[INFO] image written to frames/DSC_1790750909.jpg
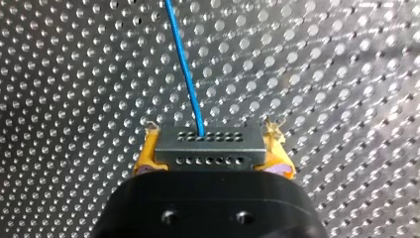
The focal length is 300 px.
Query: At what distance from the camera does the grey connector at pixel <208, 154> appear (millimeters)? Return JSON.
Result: {"result_mm": 114}
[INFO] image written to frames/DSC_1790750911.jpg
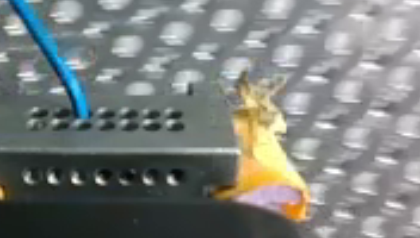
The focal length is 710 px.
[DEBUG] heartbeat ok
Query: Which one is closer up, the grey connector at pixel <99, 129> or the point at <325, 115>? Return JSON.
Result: {"result": "grey connector at pixel <99, 129>"}
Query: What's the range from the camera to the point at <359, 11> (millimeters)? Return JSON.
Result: {"result_mm": 284}
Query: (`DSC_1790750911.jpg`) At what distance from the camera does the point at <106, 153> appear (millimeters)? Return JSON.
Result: {"result_mm": 113}
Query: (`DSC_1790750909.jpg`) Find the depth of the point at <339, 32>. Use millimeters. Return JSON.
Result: {"result_mm": 253}
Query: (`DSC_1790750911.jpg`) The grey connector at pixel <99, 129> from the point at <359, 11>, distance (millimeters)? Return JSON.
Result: {"result_mm": 188}
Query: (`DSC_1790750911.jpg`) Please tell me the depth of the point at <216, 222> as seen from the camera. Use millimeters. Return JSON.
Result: {"result_mm": 86}
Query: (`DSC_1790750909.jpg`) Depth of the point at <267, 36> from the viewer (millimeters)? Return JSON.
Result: {"result_mm": 267}
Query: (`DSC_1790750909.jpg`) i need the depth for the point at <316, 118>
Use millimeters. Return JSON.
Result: {"result_mm": 277}
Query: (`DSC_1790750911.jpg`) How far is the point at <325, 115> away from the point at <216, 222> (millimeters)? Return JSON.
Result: {"result_mm": 216}
